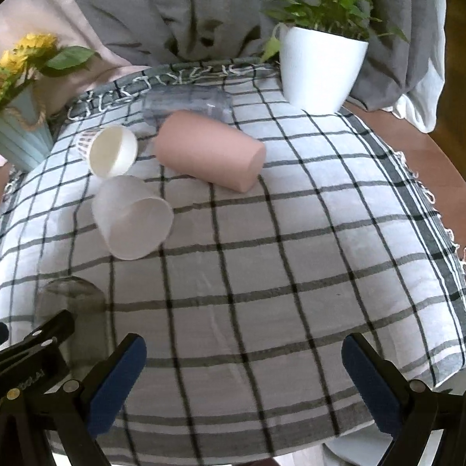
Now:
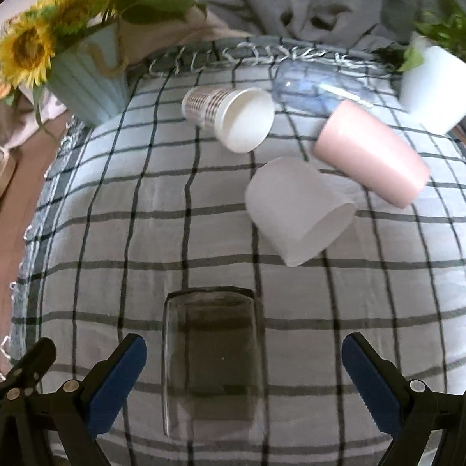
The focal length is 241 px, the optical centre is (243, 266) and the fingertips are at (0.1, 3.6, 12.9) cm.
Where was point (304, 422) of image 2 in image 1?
[142, 393]
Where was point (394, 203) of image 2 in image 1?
[234, 188]
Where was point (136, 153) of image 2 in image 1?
[50, 192]
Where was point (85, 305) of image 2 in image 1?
[16, 310]
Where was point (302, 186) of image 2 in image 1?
[120, 194]
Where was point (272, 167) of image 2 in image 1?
[107, 184]
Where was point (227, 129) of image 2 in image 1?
[97, 162]
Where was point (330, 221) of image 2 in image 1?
[141, 217]
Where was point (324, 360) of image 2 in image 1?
[160, 336]
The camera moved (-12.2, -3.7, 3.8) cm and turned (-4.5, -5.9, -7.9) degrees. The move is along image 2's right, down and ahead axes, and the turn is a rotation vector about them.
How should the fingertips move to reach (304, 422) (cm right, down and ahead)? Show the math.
Match in image 1: (142, 393)
Lens distortion: too large to triangulate
Estimated depth: about 15.3 cm
Right of the camera: about 4.7 cm
Down from the camera: about 12.1 cm
Offset = (right, down, depth) - fingertips = (4.7, 12.1, 15.3) - (0.1, 3.6, 12.9) = (4.6, 8.5, 2.4) cm
Would closing now pinch that exact spot? no
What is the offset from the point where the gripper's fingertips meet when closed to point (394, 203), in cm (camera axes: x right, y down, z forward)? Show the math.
Match in image 1: (234, 188)
Lens distortion: too large to triangulate
Estimated depth: about 19.6 cm
Right of the camera: about 14.7 cm
Down from the camera: about -6.2 cm
Offset = (right, down, depth) - fingertips = (14.7, -6.2, 19.6) - (0.1, 3.6, 12.9) = (14.6, -9.8, 6.7) cm
Would closing now pinch that exact spot? no
